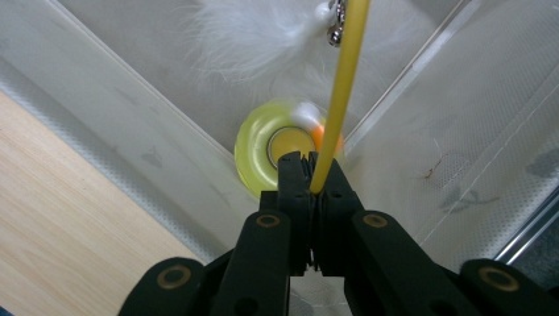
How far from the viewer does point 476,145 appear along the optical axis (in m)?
0.13

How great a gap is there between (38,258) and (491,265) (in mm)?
378

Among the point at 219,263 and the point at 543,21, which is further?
the point at 543,21

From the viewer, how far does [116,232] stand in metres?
0.29

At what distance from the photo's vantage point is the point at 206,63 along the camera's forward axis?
0.27m

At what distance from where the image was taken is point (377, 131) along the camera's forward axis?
0.25 metres

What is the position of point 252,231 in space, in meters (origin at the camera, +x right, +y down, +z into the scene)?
(-0.007, 0.018, 0.070)

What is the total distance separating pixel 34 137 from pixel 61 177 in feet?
0.15

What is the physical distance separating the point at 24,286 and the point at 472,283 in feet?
1.30

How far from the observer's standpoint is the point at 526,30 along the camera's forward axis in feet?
0.52

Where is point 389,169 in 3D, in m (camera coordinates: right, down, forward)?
(0.071, 0.007, 0.183)

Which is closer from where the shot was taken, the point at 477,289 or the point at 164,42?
the point at 477,289

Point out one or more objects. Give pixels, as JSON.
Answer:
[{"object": "yellow wand", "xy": [343, 84]}]

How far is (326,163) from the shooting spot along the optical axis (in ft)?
0.27

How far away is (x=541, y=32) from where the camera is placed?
0.478 feet

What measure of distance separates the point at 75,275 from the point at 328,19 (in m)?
0.36

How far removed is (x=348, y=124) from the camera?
276 millimetres

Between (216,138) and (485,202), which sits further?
(216,138)
